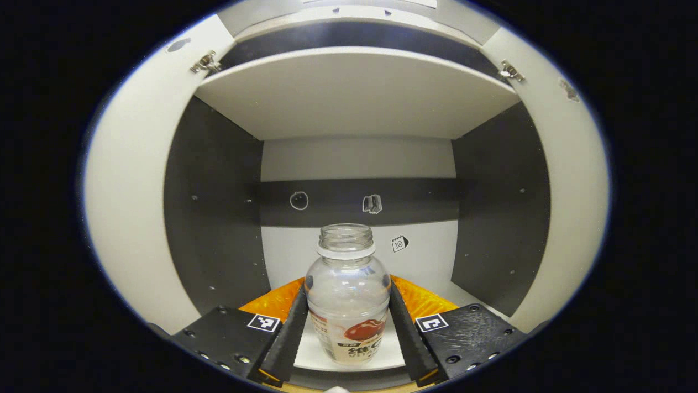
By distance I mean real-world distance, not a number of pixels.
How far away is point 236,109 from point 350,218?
0.325 metres

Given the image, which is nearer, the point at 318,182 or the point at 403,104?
the point at 403,104

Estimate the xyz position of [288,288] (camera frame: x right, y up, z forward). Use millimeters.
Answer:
(-48, -81, 117)

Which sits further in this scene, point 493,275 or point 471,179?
point 471,179

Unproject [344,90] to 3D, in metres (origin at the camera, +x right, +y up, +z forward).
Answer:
(-0.007, 0.167, 0.207)

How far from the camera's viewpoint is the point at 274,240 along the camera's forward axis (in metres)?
0.371

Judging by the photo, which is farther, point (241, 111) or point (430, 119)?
point (430, 119)

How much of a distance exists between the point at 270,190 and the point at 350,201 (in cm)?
17.8

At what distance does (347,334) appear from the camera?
0.087 meters

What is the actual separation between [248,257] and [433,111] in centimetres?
46.5

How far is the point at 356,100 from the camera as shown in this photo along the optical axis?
23.6cm

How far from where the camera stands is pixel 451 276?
378 millimetres

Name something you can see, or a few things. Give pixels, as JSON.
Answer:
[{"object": "cabinet shelf", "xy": [391, 354]}]

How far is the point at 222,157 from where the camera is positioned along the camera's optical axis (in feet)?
0.750

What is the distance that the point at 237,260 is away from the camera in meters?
0.256

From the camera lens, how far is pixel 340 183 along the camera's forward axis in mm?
375

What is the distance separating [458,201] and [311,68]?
1.394 feet

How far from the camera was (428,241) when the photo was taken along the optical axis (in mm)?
381
